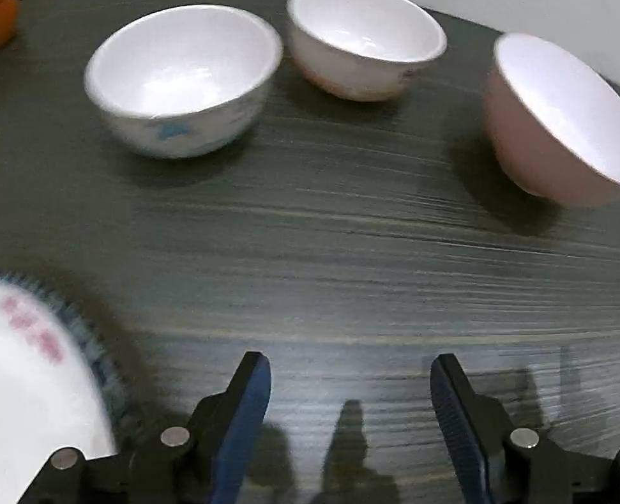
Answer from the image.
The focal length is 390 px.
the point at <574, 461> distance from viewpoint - 0.063 m.
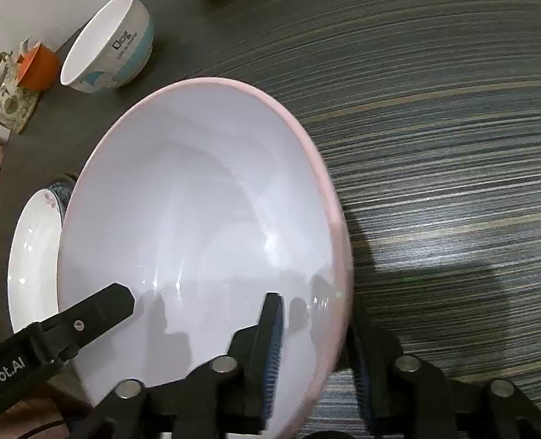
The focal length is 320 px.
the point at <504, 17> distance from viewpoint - 0.136 m.
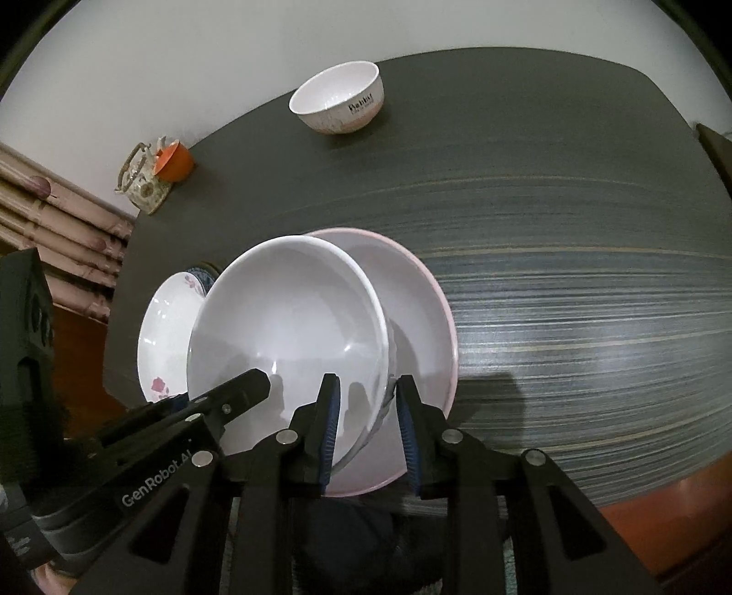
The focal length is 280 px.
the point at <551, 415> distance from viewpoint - 0.158 m.
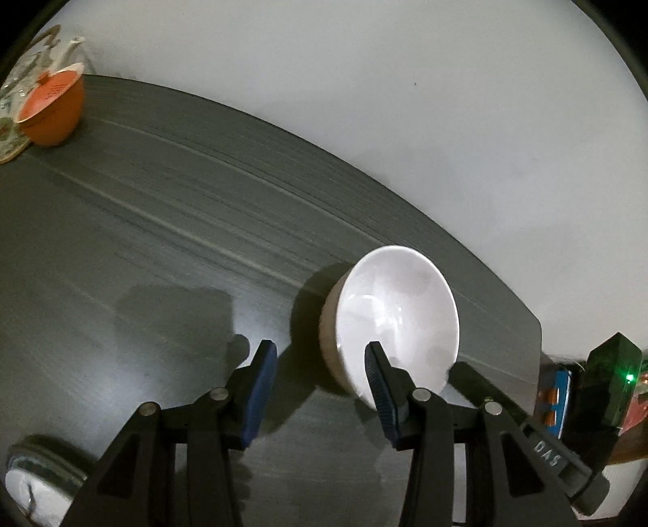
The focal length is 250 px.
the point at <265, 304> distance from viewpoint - 0.182 m.
